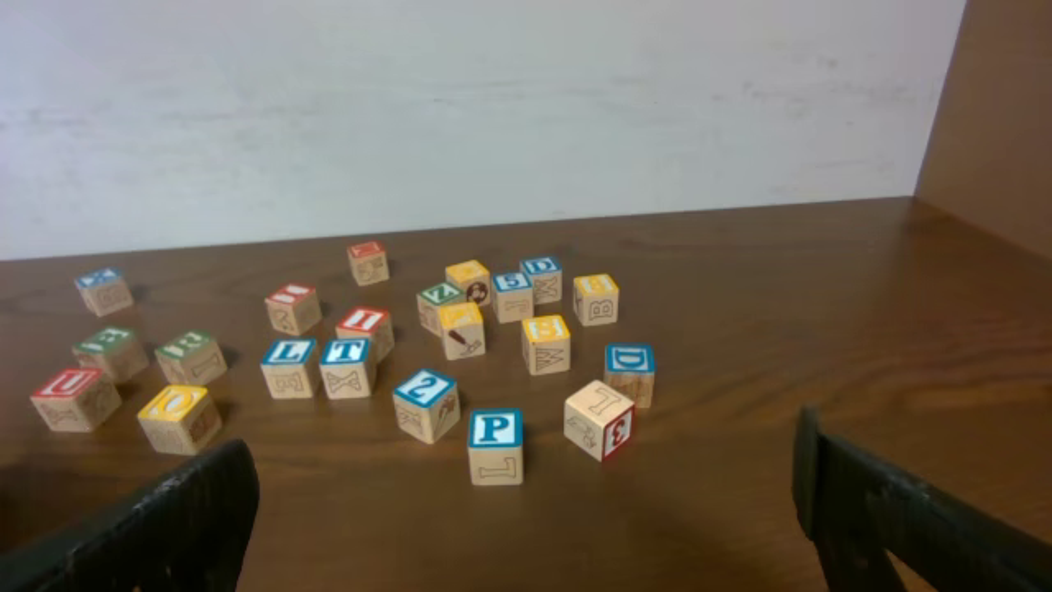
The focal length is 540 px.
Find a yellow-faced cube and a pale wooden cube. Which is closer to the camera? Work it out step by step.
Yellow-faced cube: pixel (546, 331), depth ≈ 38.1 cm
Pale wooden cube: pixel (181, 420), depth ≈ 31.3 cm
Compare the depths: 31.3 < 38.1
Closer to the camera: pale wooden cube
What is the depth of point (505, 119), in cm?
56.9
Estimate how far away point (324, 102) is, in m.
0.54
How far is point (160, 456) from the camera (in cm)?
33.1
